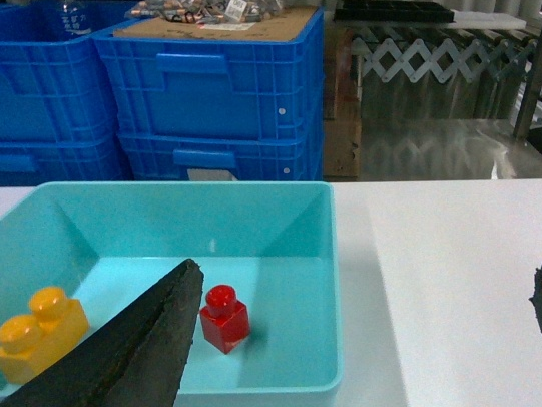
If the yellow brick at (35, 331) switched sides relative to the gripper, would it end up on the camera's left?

no

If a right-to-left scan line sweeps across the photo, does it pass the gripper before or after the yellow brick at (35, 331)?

before

